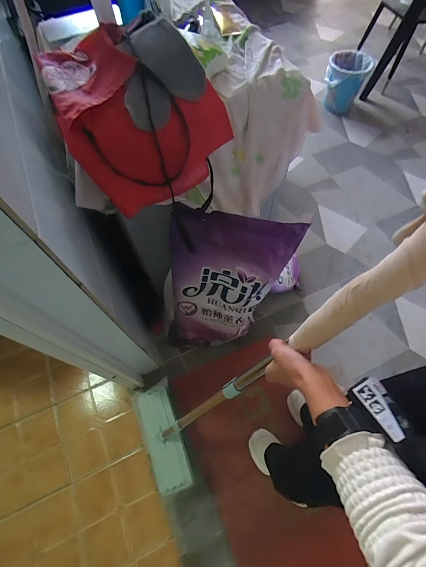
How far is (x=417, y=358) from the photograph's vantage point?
3.877ft

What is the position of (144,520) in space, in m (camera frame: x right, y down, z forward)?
(-0.247, 0.859, 1.018)

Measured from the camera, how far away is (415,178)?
1714 millimetres

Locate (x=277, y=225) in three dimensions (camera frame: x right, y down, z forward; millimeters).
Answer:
(159, -142, 691)

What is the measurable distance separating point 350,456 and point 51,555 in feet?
4.101

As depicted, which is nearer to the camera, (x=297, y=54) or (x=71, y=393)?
(x=71, y=393)

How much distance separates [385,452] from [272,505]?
933 mm

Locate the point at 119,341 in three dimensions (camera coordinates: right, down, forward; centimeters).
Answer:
(-27.7, 17.3, 83.5)

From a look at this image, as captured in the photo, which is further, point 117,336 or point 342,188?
point 342,188

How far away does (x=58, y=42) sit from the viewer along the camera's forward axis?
27.60 inches

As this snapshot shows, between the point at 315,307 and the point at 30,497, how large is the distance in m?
1.379

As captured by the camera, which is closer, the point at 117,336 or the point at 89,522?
the point at 117,336

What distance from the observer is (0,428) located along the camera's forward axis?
3.801 ft

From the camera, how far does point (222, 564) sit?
0.918 metres

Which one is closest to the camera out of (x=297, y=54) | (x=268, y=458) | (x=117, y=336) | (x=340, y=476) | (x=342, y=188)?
(x=340, y=476)

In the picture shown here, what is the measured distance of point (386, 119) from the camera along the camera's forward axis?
74.49 inches

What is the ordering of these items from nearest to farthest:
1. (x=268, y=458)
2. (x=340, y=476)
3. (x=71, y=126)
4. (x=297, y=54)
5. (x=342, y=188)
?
1. (x=340, y=476)
2. (x=71, y=126)
3. (x=268, y=458)
4. (x=342, y=188)
5. (x=297, y=54)

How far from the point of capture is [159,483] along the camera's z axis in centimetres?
93.8

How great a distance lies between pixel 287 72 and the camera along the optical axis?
640mm

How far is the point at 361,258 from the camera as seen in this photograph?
1435mm

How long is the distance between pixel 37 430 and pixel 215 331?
859 millimetres

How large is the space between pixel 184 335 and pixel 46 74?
84.5 cm

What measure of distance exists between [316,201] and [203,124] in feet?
3.901
